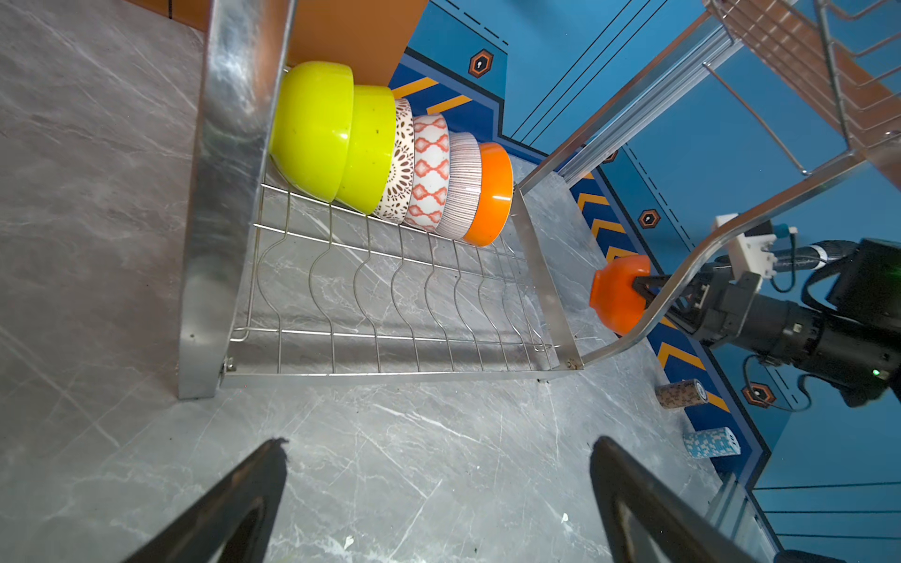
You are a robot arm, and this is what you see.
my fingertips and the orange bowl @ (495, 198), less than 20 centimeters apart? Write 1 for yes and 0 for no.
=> 0
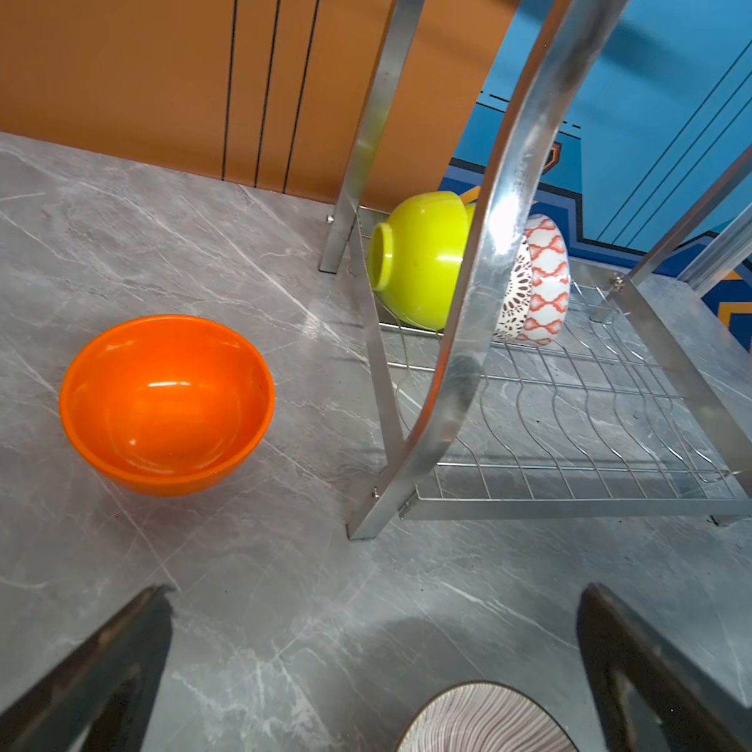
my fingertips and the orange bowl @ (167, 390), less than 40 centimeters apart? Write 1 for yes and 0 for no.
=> 1
